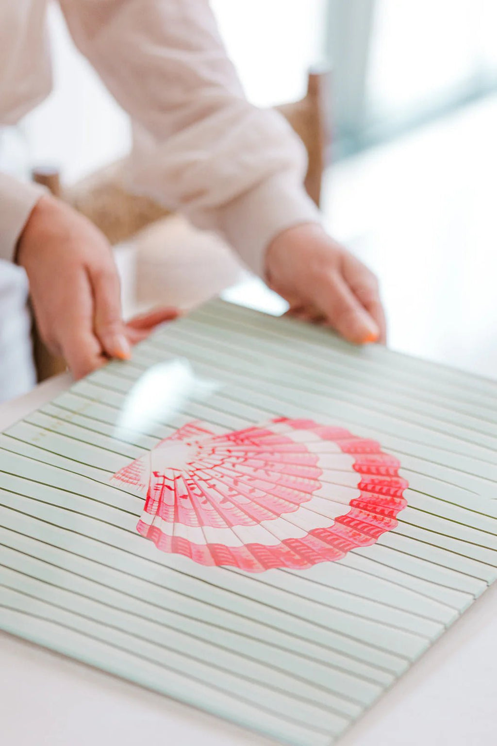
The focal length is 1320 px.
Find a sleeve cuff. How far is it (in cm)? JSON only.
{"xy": [265, 217], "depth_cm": 129.1}
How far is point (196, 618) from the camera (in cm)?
87.9
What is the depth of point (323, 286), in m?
1.23
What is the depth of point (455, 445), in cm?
103.2
